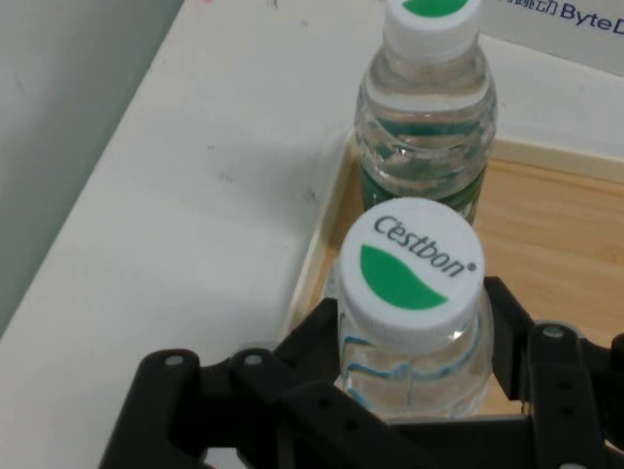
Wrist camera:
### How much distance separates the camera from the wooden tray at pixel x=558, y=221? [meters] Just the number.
0.373

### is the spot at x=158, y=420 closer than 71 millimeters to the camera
No

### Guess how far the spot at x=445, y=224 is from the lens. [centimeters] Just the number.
16.4

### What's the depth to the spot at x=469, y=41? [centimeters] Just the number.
22.1

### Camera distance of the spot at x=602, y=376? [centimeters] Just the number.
14.8

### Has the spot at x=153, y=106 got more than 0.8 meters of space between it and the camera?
No

